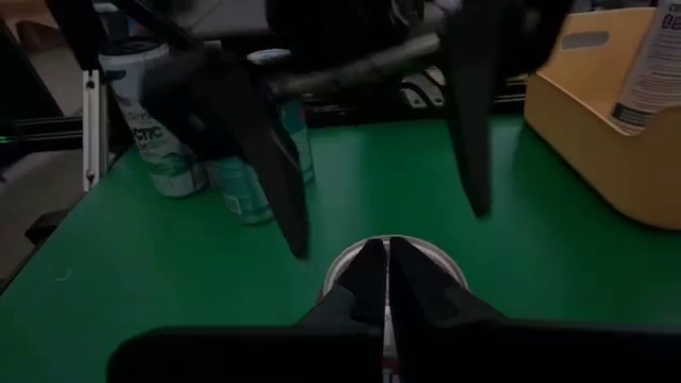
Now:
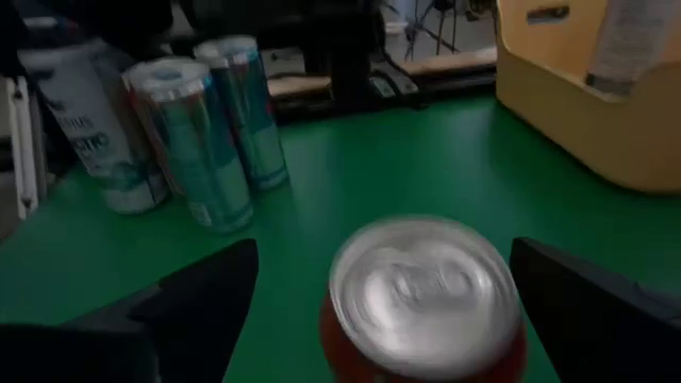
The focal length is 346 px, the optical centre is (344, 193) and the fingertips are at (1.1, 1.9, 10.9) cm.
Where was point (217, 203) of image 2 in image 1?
[249, 196]
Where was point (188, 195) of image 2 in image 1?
[224, 186]
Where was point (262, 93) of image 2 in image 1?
[298, 101]
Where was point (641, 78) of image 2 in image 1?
[652, 118]
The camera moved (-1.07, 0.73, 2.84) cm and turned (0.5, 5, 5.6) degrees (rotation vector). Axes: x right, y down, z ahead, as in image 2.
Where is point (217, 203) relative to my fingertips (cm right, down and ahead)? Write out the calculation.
Match in image 1: (249, 196)
Lens distortion: small
Corrected for the turn = (249, 196) rotated by (-0.5, -5, -5.6) degrees = (217, 210)
Disparity in y = 210 - 203 = 7 px, too small to triangulate
Depth by eye ≈ 28.3 cm
Right of the camera = (x - centre x) · depth / focal length = (217 - 344) · 28.3 / 346 = -10.4 cm
Down from the camera = (y - centre y) · depth / focal length = (203 - 193) · 28.3 / 346 = 0.8 cm
From the fingertips = (right, down, depth) - fingertips = (-10.4, 0.8, 28.3) - (1.1, 1.9, 10.9) = (-11.5, -1.1, 17.4) cm
If I closed now, would that point be between the fingertips? no
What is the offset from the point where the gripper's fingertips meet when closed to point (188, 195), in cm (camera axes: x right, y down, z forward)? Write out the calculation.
Match in image 1: (224, 186)
Lens distortion: small
Corrected for the turn = (224, 186) rotated by (-0.5, -5, -5.6) degrees = (189, 202)
Disparity in y = 202 - 195 = 7 px, too small to triangulate
Depth by eye ≈ 27.9 cm
Right of the camera = (x - centre x) · depth / focal length = (188 - 344) · 27.9 / 346 = -12.6 cm
Down from the camera = (y - centre y) · depth / focal length = (195 - 193) · 27.9 / 346 = 0.2 cm
From the fingertips = (right, down, depth) - fingertips = (-12.6, 0.2, 27.9) - (1.1, 1.9, 10.9) = (-13.7, -1.7, 17.0) cm
If I closed now, would that point be between the fingertips? no
